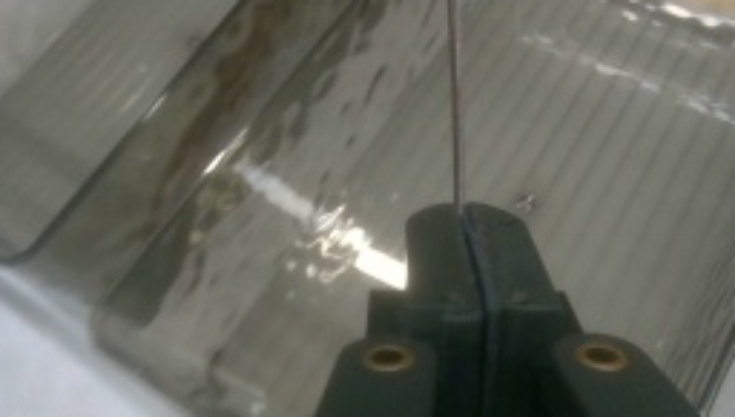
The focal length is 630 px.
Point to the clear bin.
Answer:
(598, 81)

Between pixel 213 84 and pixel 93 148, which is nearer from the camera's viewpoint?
pixel 213 84

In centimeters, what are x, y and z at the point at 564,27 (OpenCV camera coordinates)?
(9.3, -8.5, 28.9)

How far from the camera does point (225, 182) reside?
0.673ft

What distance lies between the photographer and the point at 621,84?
271 mm

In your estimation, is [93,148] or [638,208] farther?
[93,148]

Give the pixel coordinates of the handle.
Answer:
(452, 38)

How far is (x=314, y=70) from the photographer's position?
0.718 feet

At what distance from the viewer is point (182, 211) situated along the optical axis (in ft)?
0.638

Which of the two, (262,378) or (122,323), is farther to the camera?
(262,378)

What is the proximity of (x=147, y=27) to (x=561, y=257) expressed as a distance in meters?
0.241

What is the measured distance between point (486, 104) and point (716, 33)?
0.110 metres

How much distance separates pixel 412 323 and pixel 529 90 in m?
0.222

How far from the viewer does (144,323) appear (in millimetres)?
201

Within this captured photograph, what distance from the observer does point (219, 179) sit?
0.202 metres

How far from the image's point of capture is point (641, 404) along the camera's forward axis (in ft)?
0.200

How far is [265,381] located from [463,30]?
18.3 cm

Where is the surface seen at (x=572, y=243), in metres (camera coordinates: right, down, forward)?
(0.082, 0.014, 0.245)

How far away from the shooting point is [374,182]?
0.271 m
